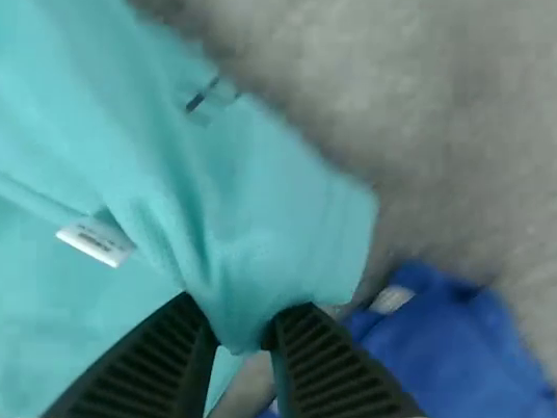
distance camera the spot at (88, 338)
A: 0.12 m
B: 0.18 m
B
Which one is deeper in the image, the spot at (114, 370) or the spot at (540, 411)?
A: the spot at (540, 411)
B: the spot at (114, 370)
A
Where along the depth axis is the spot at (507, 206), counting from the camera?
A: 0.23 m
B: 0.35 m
A
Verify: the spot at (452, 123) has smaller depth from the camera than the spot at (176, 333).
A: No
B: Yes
A
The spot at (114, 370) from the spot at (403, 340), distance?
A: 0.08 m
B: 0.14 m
B
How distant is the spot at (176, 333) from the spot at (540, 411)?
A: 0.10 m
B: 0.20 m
B
